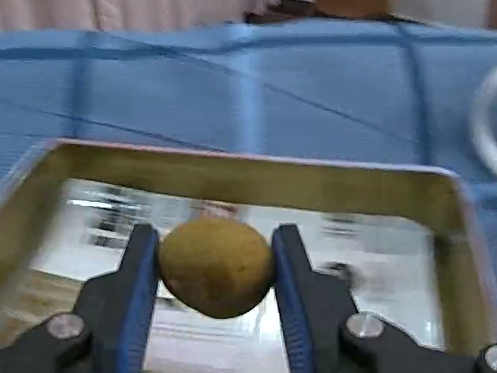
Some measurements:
Q: What width must the gripper clear to close on the small brown fruit located at (214,262)?
A) 1.5 cm
B) 2.8 cm
A: B) 2.8 cm
